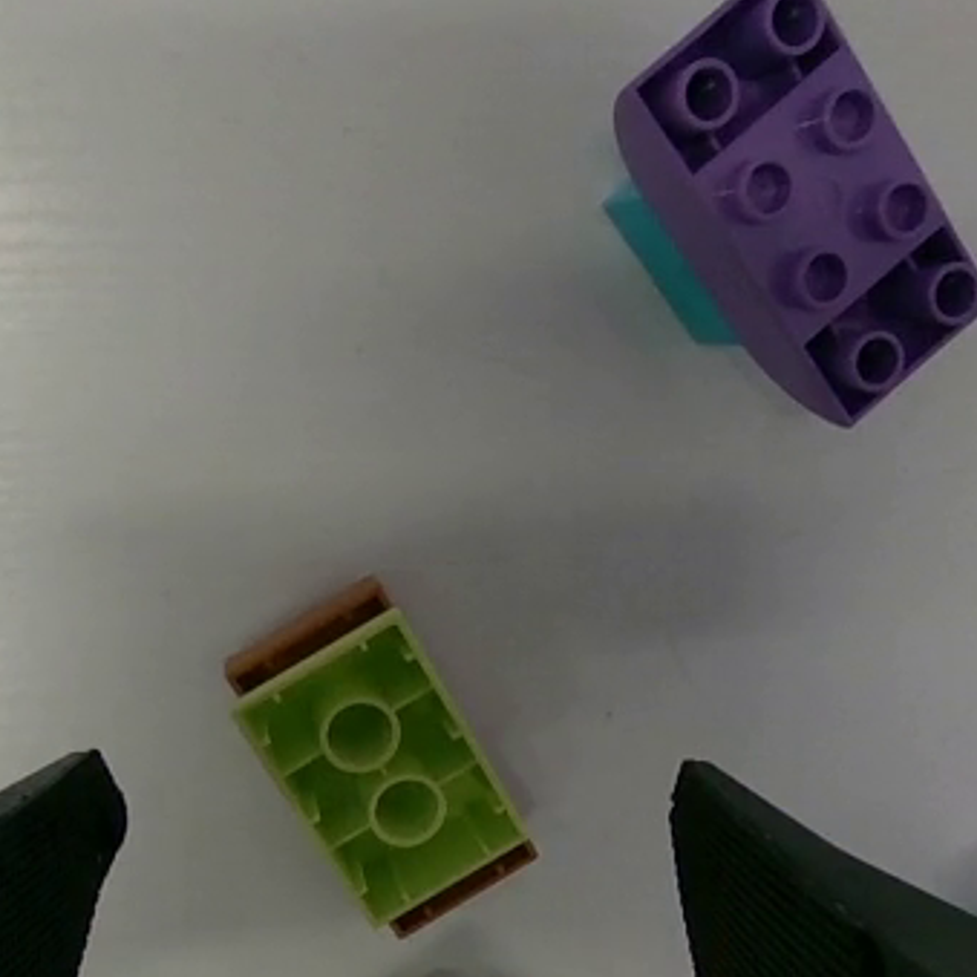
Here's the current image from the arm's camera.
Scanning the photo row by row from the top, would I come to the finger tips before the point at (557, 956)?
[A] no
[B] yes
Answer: [B]
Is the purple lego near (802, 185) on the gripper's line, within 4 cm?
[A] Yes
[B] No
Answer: [B]
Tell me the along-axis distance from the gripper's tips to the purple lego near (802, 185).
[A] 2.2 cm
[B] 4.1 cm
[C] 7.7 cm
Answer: [C]
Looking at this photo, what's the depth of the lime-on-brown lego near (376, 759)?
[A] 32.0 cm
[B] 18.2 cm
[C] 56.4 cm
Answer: [B]
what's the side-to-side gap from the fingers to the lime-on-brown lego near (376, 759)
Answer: 0.3 cm to the left
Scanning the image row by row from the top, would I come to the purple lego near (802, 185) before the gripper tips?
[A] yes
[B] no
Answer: [A]
